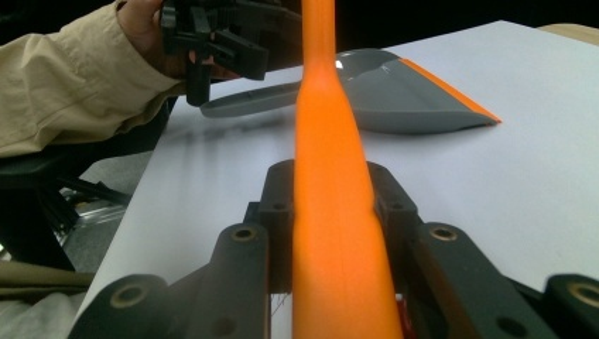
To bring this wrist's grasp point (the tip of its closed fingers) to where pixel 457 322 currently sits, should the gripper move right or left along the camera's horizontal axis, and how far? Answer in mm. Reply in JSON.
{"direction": "right", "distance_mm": 17}

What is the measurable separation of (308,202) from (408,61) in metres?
0.36

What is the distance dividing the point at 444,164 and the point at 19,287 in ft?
1.58

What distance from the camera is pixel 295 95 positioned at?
0.966 ft

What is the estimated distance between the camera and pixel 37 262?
0.42m

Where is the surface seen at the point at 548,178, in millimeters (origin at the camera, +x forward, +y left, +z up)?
(198, -163, -6)

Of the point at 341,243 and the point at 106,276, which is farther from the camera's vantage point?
the point at 106,276

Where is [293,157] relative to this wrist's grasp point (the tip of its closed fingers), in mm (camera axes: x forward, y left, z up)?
(157, 13, 19)

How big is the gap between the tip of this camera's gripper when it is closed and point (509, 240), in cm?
12.5

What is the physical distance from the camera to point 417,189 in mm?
212

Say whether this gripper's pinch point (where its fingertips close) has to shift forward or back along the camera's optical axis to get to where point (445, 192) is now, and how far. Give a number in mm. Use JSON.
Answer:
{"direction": "forward", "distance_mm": 92}

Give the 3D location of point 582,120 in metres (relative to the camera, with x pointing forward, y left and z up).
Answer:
(0.239, -0.223, 0.039)

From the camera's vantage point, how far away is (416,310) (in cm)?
6.9

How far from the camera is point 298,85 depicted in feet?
1.00

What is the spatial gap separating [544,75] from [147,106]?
0.41 metres

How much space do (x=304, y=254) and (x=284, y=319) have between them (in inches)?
3.90

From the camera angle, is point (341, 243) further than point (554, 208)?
No

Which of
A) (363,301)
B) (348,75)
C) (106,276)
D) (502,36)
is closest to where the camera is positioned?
(363,301)

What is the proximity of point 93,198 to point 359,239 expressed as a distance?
1846 mm

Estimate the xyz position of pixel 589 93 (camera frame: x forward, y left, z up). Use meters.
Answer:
(0.266, -0.255, 0.066)

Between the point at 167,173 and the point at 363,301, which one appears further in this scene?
the point at 167,173

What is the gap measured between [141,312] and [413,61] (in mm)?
423

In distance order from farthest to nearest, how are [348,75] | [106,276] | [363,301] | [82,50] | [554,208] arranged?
[348,75] → [82,50] → [106,276] → [554,208] → [363,301]

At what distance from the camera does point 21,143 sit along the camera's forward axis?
0.30 m

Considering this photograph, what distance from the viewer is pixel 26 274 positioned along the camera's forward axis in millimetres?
366

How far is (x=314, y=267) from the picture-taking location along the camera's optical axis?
7.0 centimetres

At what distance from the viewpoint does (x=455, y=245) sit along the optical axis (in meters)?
0.07
